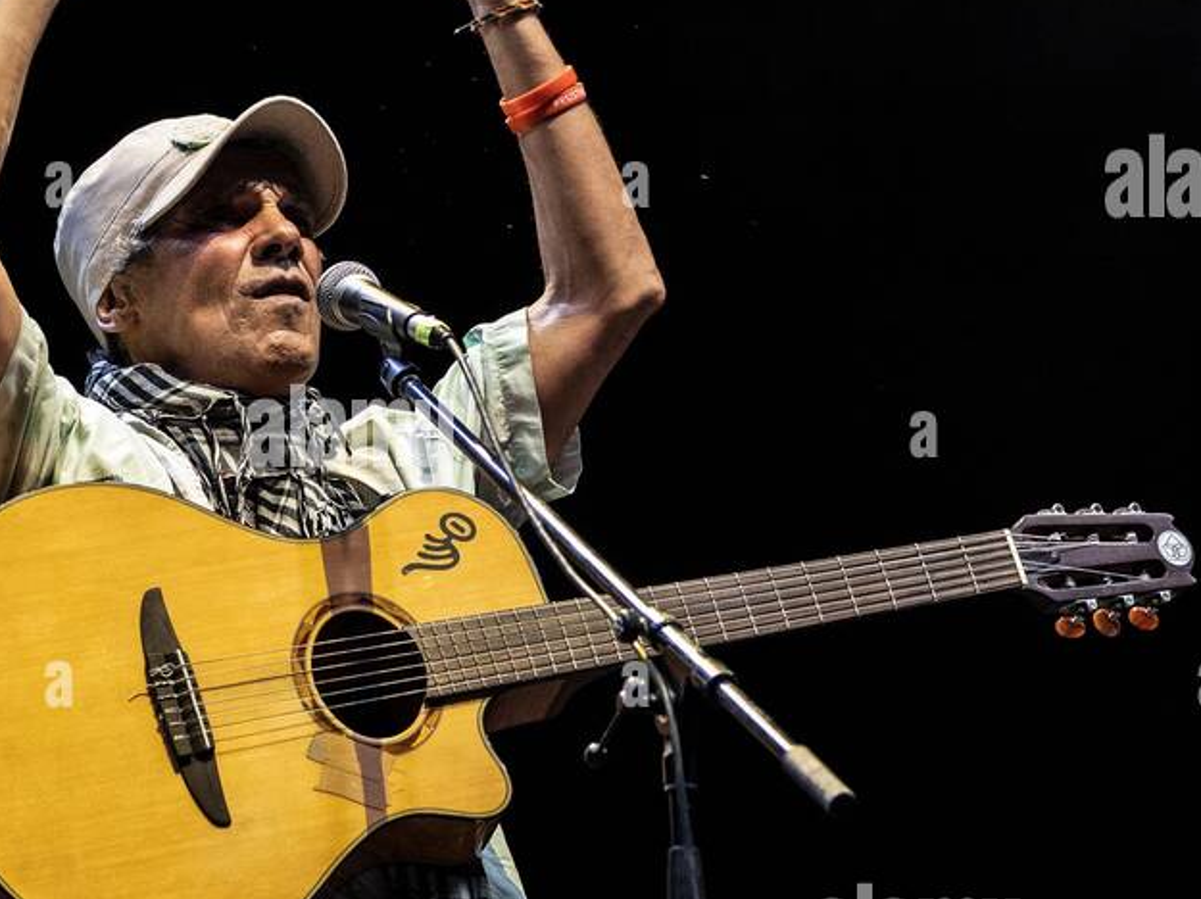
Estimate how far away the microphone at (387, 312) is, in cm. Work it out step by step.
Edge pixels: (316, 295), (452, 332)
Real size across the line of sight ≈ 17.3 cm
Apparent size = √((452 − 316)² + (332 − 295)²) = 141 px
Focal length ≈ 2480 px
Depth = focal length × real size / apparent size = 2480 × 17.3 / 141 = 304.3 cm
